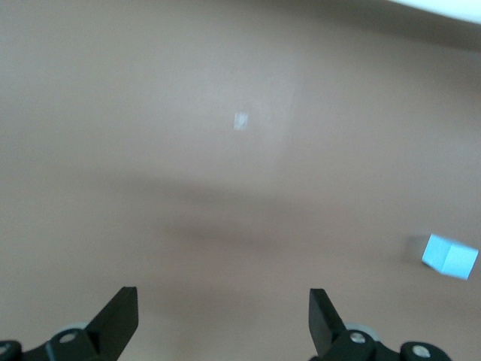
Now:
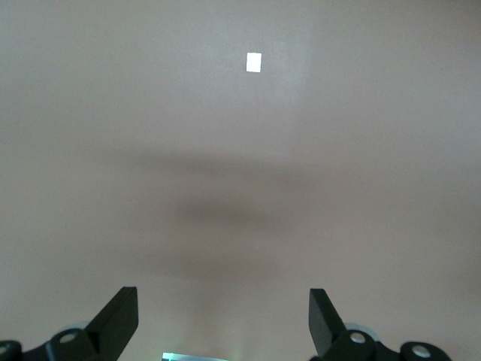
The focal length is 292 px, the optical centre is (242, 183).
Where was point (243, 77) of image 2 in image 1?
[230, 132]
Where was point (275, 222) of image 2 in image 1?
[256, 265]
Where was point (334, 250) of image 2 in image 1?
hidden
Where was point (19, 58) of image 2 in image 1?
[30, 107]
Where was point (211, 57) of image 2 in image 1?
[203, 115]
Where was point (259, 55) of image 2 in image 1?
[246, 115]
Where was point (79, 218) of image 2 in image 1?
[67, 255]
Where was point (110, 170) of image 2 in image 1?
[103, 210]
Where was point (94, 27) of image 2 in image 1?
[100, 84]
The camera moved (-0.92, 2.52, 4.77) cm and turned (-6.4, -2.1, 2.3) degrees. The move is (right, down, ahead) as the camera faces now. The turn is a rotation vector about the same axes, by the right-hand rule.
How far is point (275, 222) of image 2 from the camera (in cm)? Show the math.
Match in image 1: (256, 265)
Lens distortion: small
With the camera's turn undone = (256, 265) rotated by (6.4, 2.1, -2.3) degrees = (269, 230)
Parallax in y = 230 - 222 = 8 px, too small to triangulate
Depth by eye ≈ 58.8 cm
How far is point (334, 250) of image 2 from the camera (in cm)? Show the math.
Match in image 1: hidden, so can't triangulate
Depth by eye ≈ 60.9 cm
